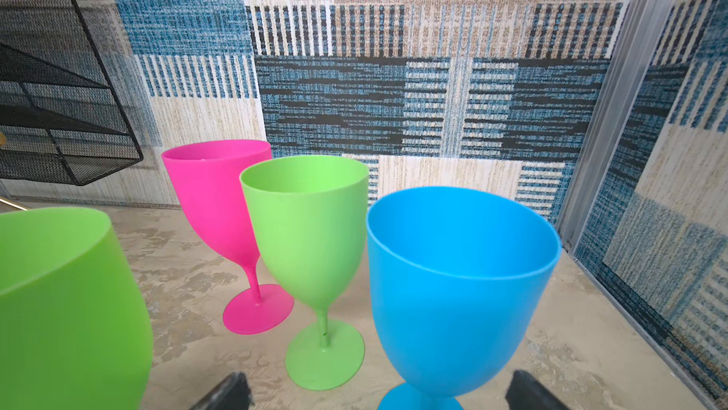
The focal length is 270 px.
1. How much further along its pointing direction must the tool tip go to reach the level of the stem at column 248, row 270 in m? Number only.
0.174
2. teleop check: sideways distance from claw to the stem at column 248, row 270 in m? Number only. Positive means left.
+0.131
